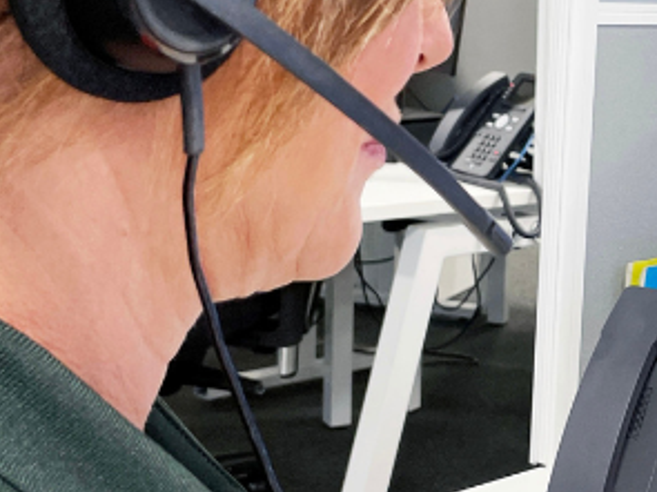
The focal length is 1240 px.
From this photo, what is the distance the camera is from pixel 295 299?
245 centimetres

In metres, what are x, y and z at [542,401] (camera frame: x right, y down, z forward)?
(0.19, 0.14, 1.11)

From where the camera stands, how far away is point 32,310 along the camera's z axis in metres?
0.40

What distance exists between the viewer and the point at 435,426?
310cm

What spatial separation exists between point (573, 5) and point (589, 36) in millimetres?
30

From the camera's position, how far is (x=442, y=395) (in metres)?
3.33

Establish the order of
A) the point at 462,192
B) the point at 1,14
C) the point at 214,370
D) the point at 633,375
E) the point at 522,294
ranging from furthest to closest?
the point at 522,294 → the point at 214,370 → the point at 633,375 → the point at 462,192 → the point at 1,14

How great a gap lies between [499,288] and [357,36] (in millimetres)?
3630

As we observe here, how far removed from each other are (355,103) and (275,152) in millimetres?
60

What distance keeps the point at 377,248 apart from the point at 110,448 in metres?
3.62

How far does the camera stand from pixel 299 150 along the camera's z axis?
0.44 m

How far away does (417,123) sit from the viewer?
9.23ft

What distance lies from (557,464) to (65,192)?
557 mm

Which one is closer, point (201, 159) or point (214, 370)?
point (201, 159)

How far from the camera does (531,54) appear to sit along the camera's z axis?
282 centimetres

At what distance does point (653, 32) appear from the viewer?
1.08 metres

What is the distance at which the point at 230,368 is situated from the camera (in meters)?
0.46

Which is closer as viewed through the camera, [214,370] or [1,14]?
[1,14]

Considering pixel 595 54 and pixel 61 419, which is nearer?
pixel 61 419

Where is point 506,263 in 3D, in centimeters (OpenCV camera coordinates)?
(57, 6, 396)

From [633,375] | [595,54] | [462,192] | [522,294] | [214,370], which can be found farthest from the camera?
[522,294]

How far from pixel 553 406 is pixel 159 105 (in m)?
0.78

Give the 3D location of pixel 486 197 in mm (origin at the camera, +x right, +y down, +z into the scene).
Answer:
(285, -89, 2243)
